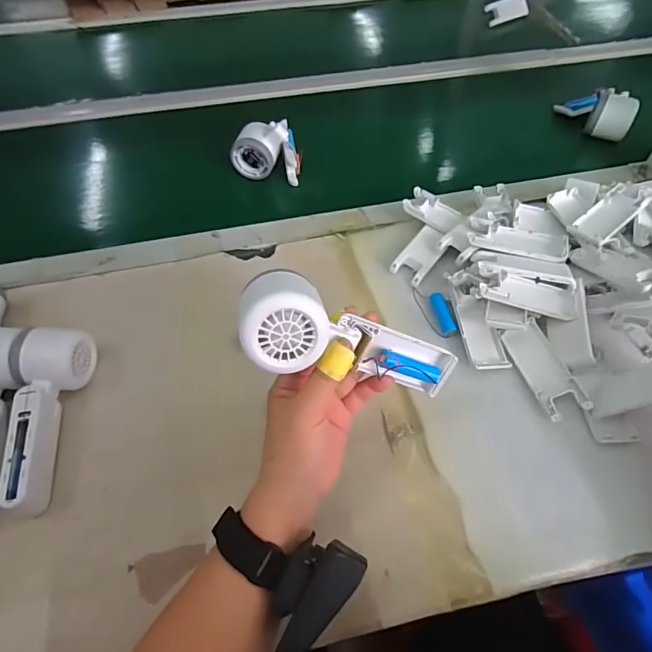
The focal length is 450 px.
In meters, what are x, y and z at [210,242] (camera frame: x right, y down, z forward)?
(-0.141, -0.102, 0.555)

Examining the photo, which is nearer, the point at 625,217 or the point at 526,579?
the point at 526,579

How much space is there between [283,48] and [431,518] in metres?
1.505

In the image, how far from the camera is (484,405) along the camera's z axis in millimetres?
430

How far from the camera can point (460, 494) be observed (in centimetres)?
38.8

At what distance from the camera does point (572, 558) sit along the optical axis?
0.361m

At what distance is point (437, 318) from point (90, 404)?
14.06 inches

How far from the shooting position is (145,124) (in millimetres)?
1792

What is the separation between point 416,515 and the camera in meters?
0.382

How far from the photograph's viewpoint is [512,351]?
46.0 centimetres

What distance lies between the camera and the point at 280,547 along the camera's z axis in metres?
0.297

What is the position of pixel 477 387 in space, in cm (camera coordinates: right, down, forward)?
(14.7, 5.9, 44.1)

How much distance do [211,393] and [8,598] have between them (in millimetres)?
220

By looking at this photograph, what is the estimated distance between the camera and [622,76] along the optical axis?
2.326 feet

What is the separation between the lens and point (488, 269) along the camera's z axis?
46.2 centimetres

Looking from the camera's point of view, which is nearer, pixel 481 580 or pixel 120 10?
pixel 481 580

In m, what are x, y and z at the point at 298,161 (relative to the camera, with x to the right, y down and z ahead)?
(-0.037, -0.225, 0.621)

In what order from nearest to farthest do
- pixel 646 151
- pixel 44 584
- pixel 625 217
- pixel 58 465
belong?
pixel 44 584 → pixel 58 465 → pixel 625 217 → pixel 646 151

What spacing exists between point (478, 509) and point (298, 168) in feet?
1.548

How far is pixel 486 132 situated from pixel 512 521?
2.427ft

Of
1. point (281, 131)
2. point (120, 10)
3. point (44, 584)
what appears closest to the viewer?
point (44, 584)

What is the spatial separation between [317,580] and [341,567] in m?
0.018
